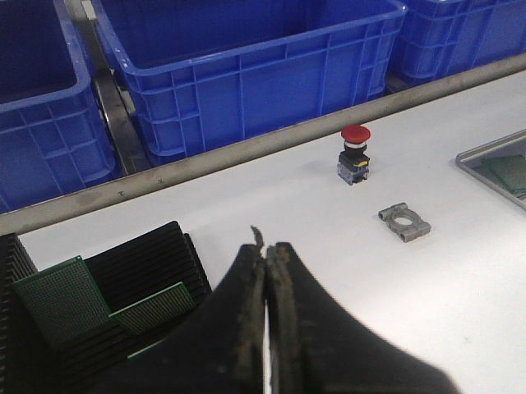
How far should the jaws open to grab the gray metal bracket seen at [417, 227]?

The gray metal bracket seen at [417, 227]: about 52 mm.

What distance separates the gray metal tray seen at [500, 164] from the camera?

Estimated at 586 mm.

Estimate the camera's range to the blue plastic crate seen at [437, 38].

685 mm or so.

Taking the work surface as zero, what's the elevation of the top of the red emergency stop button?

It reaches 77 mm.

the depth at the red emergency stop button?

Looks like 540 mm.

